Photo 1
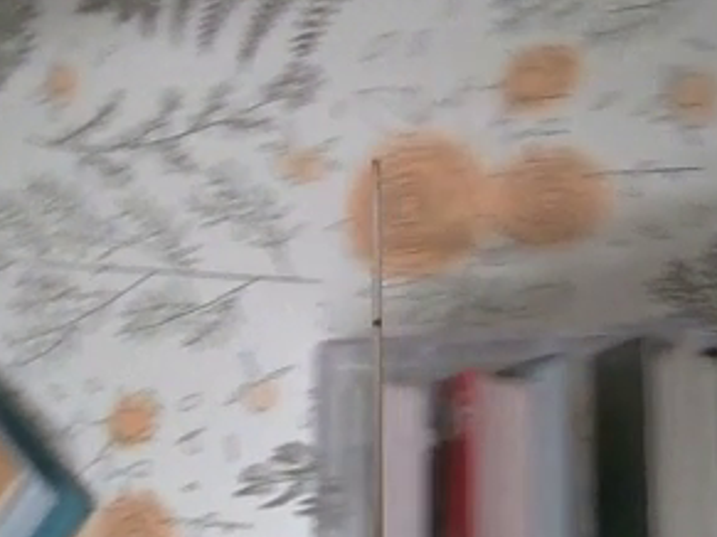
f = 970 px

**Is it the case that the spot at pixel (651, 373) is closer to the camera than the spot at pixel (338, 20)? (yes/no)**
Yes.

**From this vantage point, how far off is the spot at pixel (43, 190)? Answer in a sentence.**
The spot at pixel (43, 190) is at a depth of 36 cm.

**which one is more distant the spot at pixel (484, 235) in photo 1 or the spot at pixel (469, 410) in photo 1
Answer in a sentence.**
Between the spot at pixel (484, 235) in photo 1 and the spot at pixel (469, 410) in photo 1, the one lying at greater depth is the spot at pixel (484, 235) in photo 1.

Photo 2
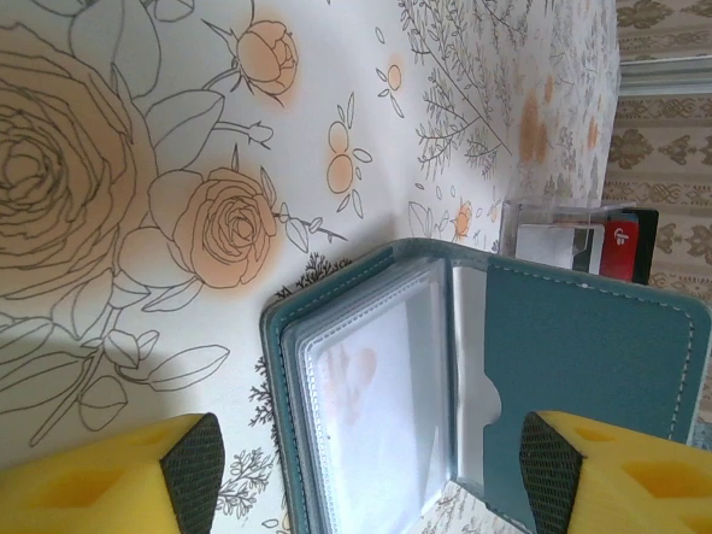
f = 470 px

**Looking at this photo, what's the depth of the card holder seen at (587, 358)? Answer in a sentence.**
In camera coordinates, the card holder seen at (587, 358) has a depth of 13 cm.

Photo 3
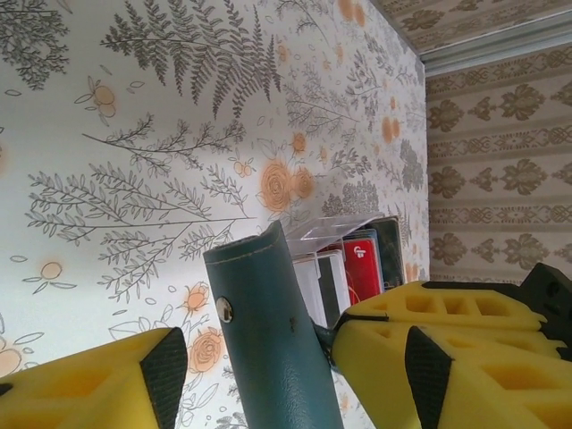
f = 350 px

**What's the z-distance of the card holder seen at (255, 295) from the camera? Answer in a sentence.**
The distance from the camera to the card holder seen at (255, 295) is 11 cm.

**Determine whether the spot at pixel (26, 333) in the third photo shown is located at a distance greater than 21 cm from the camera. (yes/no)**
No.

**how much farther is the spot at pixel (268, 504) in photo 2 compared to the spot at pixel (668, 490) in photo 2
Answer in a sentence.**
Relative to the spot at pixel (668, 490) in photo 2, the spot at pixel (268, 504) in photo 2 is further back by 6 cm.

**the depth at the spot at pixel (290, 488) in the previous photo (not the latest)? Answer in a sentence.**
The camera is separated from the spot at pixel (290, 488) in the previous photo (not the latest) by 13 cm.

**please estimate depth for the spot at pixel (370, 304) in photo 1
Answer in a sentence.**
The camera is separated from the spot at pixel (370, 304) in photo 1 by 30 cm.

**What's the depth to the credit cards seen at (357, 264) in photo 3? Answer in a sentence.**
The camera's distance to the credit cards seen at (357, 264) in photo 3 comes out to 30 cm.

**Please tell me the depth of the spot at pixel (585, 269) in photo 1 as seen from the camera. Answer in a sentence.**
The spot at pixel (585, 269) in photo 1 has a depth from the camera of 28 cm.

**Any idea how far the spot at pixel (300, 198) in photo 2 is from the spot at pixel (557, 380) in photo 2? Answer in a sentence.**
The distance from the spot at pixel (300, 198) in photo 2 to the spot at pixel (557, 380) in photo 2 is 9 cm.

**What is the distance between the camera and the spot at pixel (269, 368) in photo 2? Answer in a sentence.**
From the lens, the spot at pixel (269, 368) in photo 2 is about 12 cm away.

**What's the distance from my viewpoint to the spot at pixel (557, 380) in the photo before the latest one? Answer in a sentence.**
The spot at pixel (557, 380) in the photo before the latest one sits 14 cm from the camera.

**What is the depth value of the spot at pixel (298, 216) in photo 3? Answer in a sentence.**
The spot at pixel (298, 216) in photo 3 appears at a camera distance of 33 cm.

